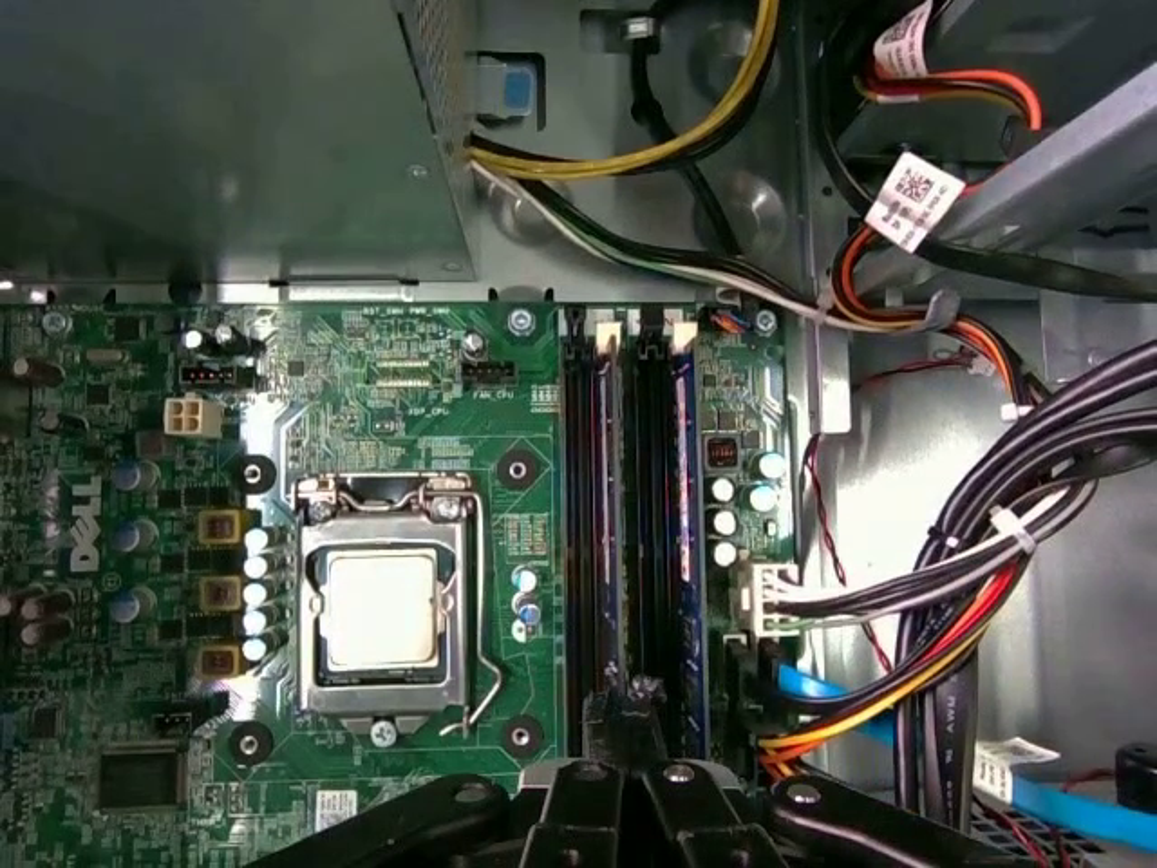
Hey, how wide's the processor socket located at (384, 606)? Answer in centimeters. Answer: ~4.7 cm
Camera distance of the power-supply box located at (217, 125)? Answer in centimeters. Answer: ~12.6 cm
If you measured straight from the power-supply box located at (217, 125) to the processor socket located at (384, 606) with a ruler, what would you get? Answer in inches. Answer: ~4.9 in
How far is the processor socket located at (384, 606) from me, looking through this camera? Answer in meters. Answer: ~0.197 m
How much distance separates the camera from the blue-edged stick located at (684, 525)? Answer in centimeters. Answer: ~19.1 cm
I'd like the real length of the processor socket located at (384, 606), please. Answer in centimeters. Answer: ~6.6 cm
